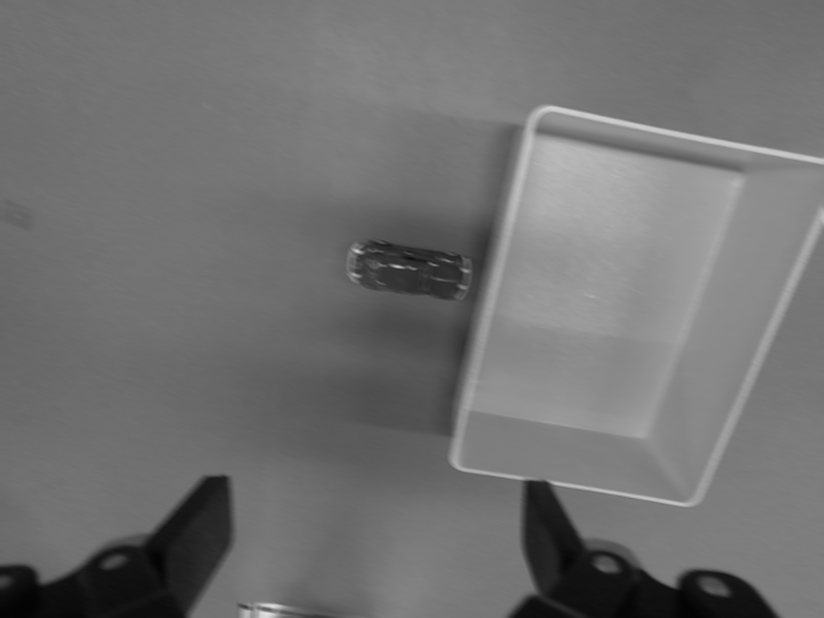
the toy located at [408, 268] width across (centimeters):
4.6
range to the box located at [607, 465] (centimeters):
50.8
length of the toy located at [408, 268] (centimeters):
11.5
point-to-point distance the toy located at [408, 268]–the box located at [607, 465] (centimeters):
28.7
